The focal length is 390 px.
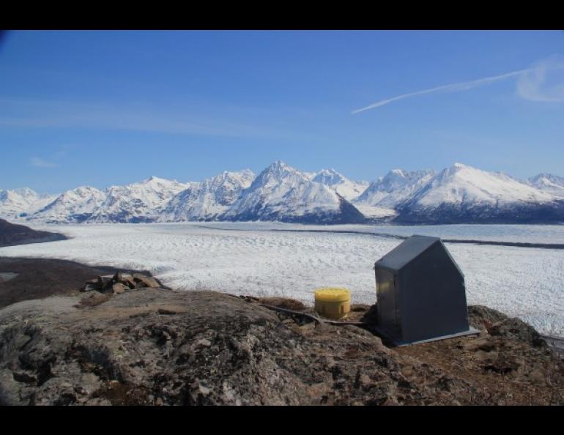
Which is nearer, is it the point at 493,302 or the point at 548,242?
the point at 493,302

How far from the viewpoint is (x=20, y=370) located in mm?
6227

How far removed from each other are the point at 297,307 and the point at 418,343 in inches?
171

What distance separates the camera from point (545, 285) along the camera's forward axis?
2442 centimetres

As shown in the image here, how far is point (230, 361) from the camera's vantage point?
6.08 meters

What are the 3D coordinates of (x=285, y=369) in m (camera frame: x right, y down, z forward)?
(0.05, 2.46, 6.34)

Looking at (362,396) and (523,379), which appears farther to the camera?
(523,379)

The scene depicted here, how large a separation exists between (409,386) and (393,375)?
358mm

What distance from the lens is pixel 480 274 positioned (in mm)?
29016

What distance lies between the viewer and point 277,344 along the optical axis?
22.7ft

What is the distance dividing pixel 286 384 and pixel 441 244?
5.76m

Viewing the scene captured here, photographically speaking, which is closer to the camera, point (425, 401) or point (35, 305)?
point (425, 401)

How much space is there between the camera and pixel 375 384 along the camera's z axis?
6.38 metres

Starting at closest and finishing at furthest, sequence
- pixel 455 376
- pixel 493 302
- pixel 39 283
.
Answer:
1. pixel 455 376
2. pixel 493 302
3. pixel 39 283

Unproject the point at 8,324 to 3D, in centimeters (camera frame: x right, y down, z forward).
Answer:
(-547, 214, 782)

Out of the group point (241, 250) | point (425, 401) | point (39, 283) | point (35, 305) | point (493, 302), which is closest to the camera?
point (425, 401)

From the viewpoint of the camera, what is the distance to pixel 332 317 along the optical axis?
11.9 metres

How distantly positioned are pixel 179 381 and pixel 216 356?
74 cm

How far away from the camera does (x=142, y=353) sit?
638 cm

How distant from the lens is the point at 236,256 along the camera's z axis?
41469 millimetres

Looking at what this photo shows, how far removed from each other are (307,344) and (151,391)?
3.05 meters

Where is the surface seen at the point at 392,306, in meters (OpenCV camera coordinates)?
(2.81, 2.25, 9.90)

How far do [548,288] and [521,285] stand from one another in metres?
1.45
